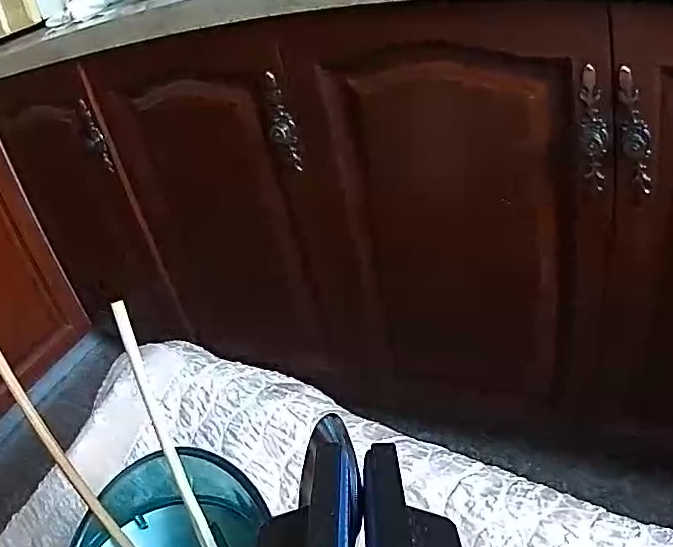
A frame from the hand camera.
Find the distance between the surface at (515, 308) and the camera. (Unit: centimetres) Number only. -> 80.2
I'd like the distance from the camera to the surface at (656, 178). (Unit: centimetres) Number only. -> 59.2
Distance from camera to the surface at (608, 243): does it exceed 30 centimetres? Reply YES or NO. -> YES.
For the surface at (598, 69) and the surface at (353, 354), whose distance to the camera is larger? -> surface at (353, 354)
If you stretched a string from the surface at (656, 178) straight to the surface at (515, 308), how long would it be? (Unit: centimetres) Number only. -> 27.7
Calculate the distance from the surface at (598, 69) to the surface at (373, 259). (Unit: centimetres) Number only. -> 42.7
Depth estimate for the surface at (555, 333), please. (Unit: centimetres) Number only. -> 79.1
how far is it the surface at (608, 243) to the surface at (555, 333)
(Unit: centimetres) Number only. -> 16.8
